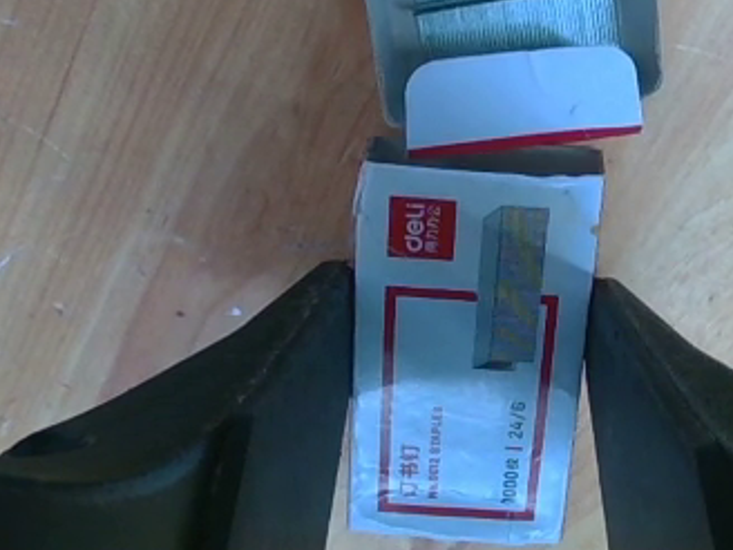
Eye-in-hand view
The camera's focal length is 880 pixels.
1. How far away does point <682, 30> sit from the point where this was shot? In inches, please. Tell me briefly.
From the lens, point <682, 30> is about 5.2 inches away.
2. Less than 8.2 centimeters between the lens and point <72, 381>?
No.
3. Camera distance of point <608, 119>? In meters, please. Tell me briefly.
Point <608, 119> appears at a camera distance of 0.121 meters.
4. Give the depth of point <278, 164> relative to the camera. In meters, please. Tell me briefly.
The camera sees point <278, 164> at a depth of 0.146 meters.
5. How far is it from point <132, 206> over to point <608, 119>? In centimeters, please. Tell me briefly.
Between point <132, 206> and point <608, 119>, the distance is 8.0 centimeters.
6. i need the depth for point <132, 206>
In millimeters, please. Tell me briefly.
Along the camera's viewing axis, point <132, 206> is 152 millimeters out.
